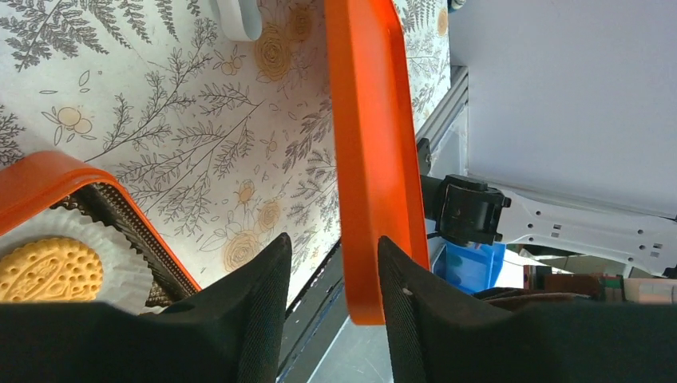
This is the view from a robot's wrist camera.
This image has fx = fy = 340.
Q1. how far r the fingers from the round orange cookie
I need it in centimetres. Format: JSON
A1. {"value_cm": 15.0}

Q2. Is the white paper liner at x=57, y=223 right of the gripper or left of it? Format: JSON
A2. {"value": "left"}

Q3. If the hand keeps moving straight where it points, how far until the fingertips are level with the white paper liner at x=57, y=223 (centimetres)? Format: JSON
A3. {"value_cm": 1.8}

